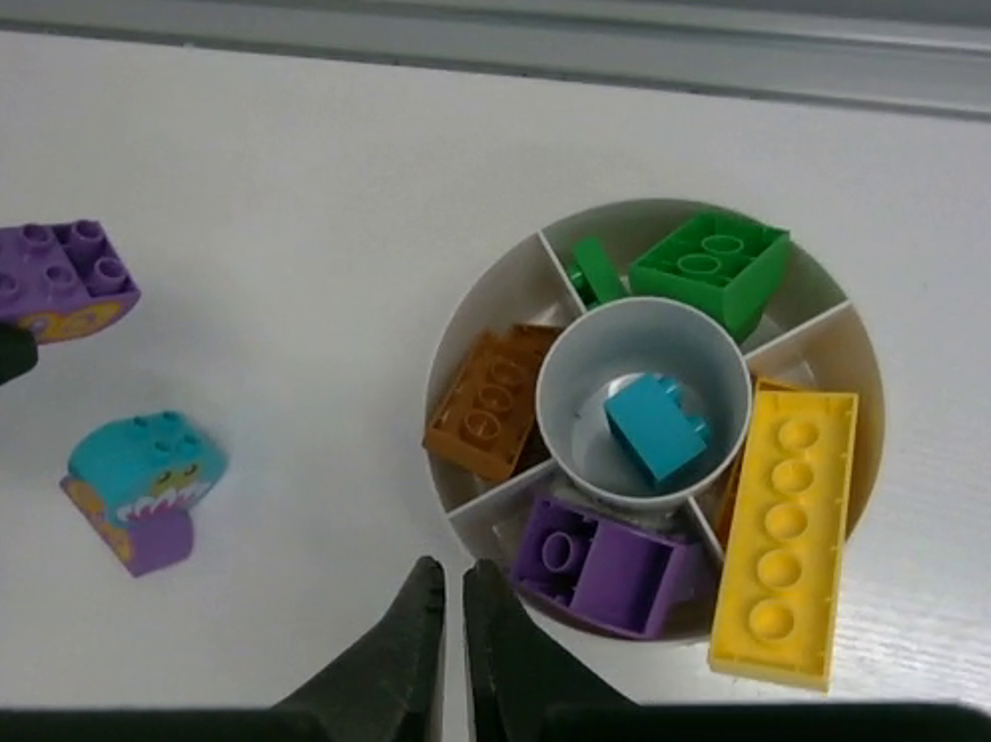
**Question:** Suppose you drive the end effector forward by 25 mm. Would you still come up short of the long yellow plate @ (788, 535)? Answer in JSON.
**Answer:** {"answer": true}

**Question:** does the dish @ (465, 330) fall within 240 mm of gripper tips
Answer in JSON.
**Answer:** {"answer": true}

**Question:** how far r the fingers from the orange brick @ (495, 395)
Give it in mm. Answer in JSON.
**Answer:** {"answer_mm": 127}

**Question:** Fingertips to the green brick @ (708, 264): how far (mm)? Answer in JSON.
**Answer:** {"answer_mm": 151}

**Question:** In this picture, the purple block is left of the gripper or right? Answer in JSON.
**Answer:** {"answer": "right"}

**Question:** what's the forward distance to the teal brick @ (655, 423) from the fingertips along the gripper's pointing direction
Give it in mm. Answer in JSON.
**Answer:** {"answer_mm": 93}

